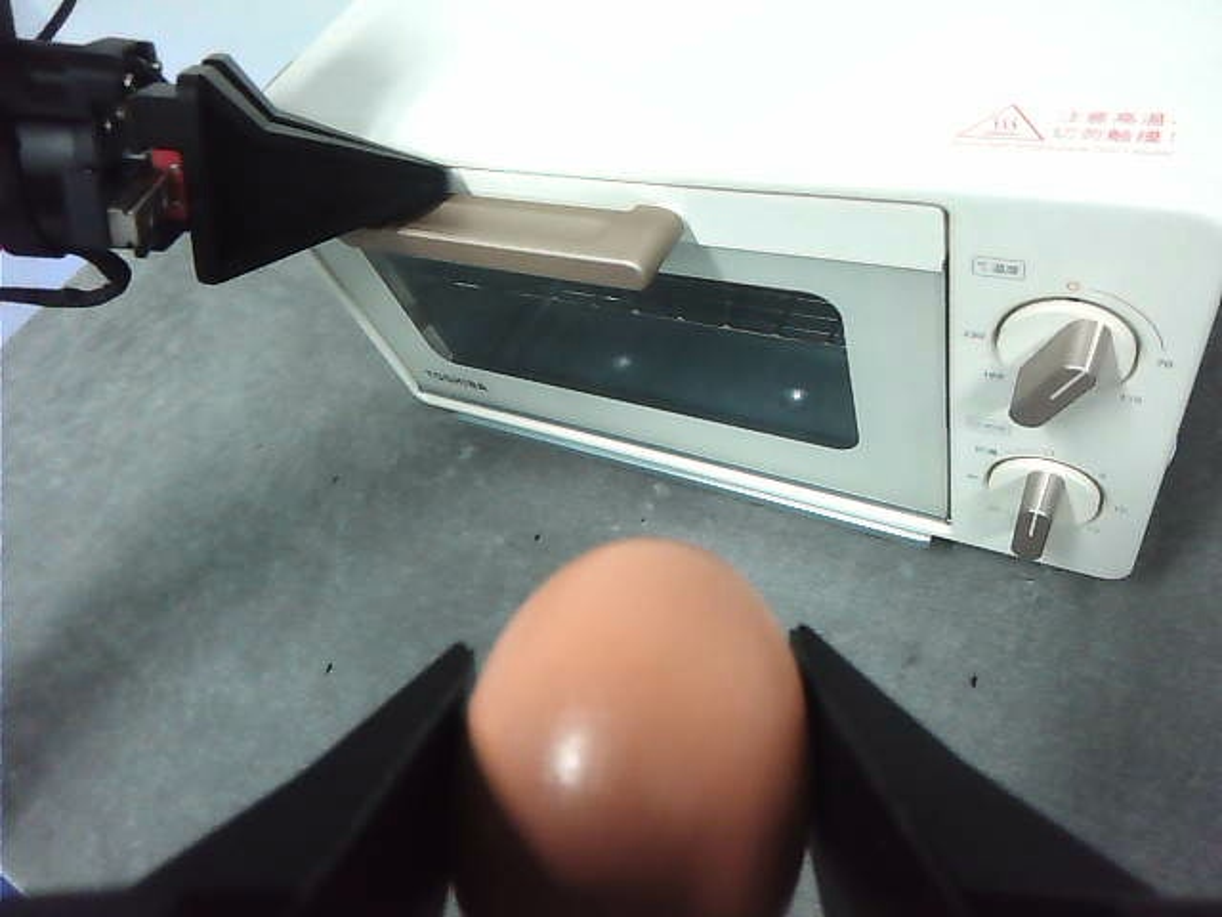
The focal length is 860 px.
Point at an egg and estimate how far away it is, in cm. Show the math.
Position in the image: (634, 772)
Edge pixels: (466, 727), (804, 727)
Size in pixels = 804 - 466 = 338 px
Real size: about 3.8 cm
Distance = focal length * real size / size in pixels = 860 * 3.8 / 338 = 9.7 cm
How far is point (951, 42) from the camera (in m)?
0.250
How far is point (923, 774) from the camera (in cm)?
8.2
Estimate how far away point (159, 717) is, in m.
0.450
